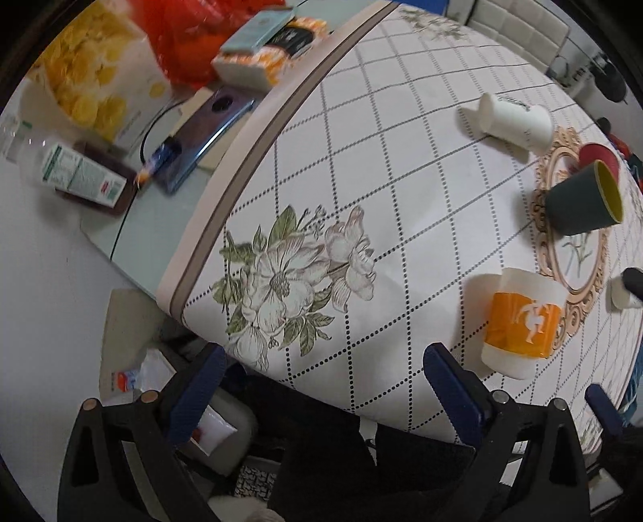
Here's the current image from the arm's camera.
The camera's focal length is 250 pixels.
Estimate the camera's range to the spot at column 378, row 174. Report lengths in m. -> 0.225 m
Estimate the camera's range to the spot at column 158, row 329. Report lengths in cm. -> 56.8 cm
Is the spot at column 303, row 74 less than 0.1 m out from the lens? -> no
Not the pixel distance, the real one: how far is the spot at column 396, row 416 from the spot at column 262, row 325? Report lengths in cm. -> 15.9 cm
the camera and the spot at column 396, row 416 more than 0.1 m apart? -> yes
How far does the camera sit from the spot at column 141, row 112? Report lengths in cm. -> 22.7 cm
